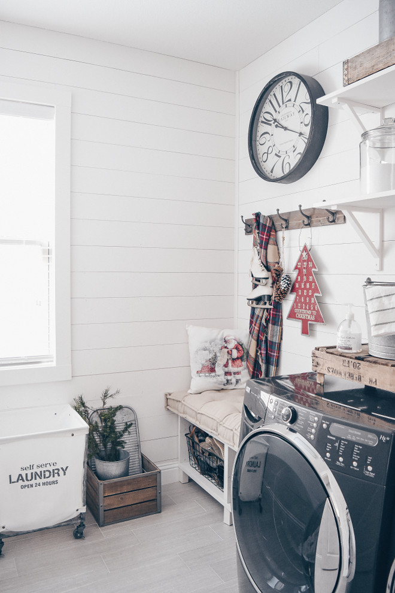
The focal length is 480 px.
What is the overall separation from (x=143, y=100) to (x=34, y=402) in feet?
5.82

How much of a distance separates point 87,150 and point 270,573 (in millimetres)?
2161

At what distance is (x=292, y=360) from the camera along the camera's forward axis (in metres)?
2.54

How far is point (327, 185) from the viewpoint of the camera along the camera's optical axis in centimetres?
229

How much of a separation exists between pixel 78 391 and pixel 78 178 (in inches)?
45.4

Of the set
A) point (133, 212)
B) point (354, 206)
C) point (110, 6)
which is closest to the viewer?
point (354, 206)

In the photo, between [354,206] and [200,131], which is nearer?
[354,206]

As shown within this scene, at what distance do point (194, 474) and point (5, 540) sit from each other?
101 cm

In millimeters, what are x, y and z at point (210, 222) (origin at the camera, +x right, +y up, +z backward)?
(83, 456, -2988)

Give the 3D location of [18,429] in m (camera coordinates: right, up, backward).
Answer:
(-0.92, -0.68, -2.50)

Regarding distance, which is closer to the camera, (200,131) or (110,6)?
(110,6)

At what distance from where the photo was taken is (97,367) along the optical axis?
2.69 meters

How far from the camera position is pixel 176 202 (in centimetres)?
288

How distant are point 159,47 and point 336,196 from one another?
1339mm

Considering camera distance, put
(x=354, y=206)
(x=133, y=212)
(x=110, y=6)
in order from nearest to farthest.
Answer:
1. (x=354, y=206)
2. (x=110, y=6)
3. (x=133, y=212)

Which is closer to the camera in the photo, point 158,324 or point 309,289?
point 309,289

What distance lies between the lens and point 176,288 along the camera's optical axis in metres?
2.90

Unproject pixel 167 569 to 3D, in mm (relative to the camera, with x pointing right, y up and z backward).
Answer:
(-125, -1155, -2045)

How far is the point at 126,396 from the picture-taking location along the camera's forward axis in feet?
9.11

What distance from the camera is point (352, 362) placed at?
59.3 inches

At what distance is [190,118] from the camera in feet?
9.51

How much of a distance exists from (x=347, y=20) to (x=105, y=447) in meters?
2.38

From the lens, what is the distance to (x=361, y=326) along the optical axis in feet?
6.86
